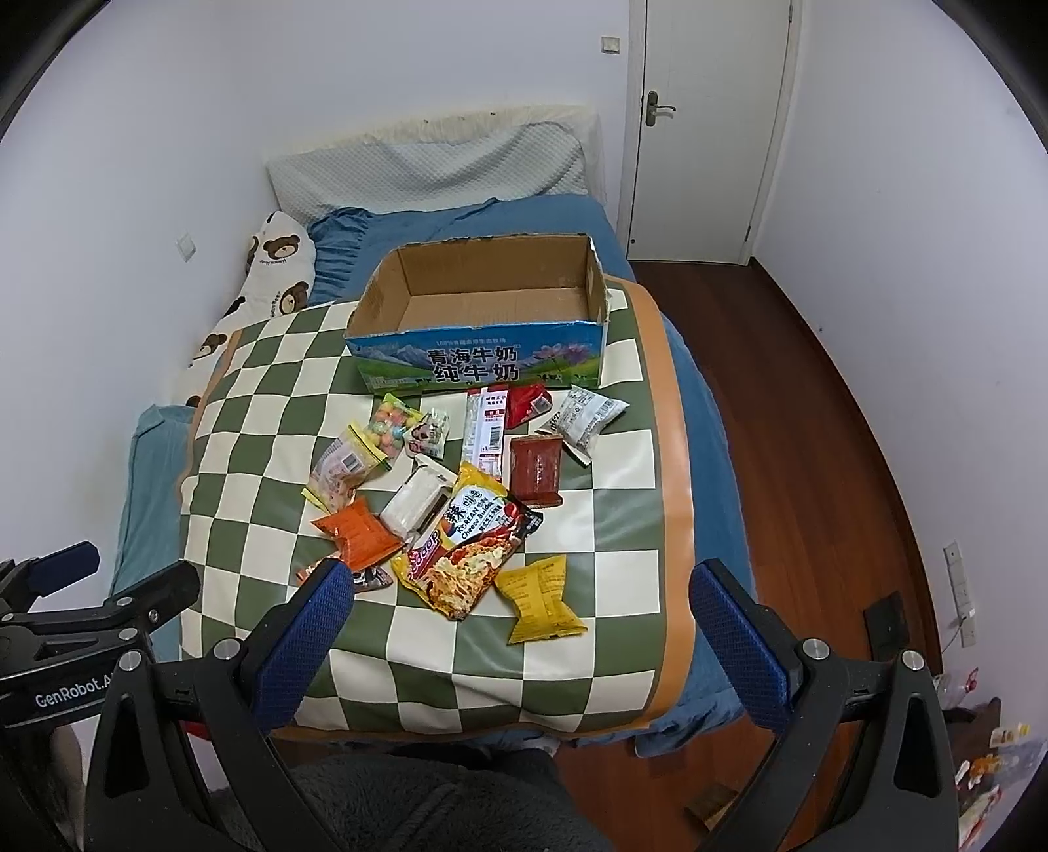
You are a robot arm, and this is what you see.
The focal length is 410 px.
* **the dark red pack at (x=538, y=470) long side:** 8.7 cm
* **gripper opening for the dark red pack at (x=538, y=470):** 5.8 cm
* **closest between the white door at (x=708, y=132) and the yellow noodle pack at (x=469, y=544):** the yellow noodle pack
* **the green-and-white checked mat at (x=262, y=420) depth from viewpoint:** 53.7 cm
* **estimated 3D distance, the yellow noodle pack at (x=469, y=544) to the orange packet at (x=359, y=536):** 13.3 cm
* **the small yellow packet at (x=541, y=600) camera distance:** 39.5 cm
